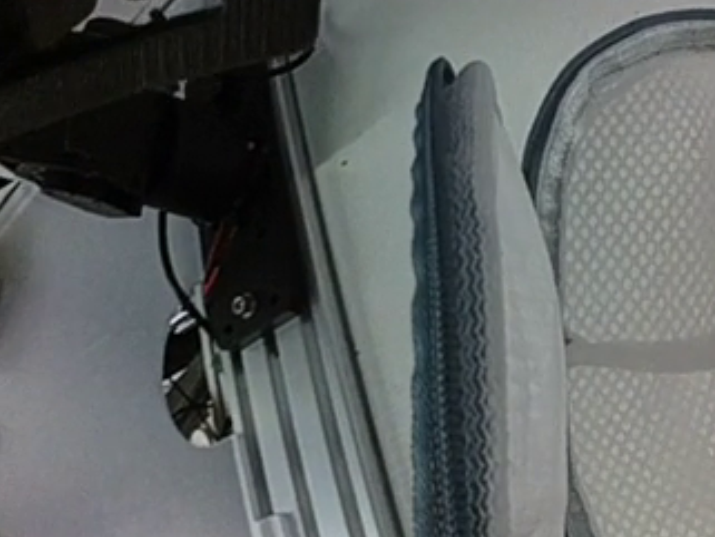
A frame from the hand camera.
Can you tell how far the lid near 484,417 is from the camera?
Approx. 7.4 cm.

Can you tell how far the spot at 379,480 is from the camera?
Approx. 35.5 cm.

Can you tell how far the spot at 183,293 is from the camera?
Approx. 46.5 cm.

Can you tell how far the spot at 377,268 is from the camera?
Approx. 38.2 cm.

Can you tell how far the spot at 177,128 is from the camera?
Approx. 39.0 cm.

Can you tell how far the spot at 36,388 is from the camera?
Approx. 62.2 cm.

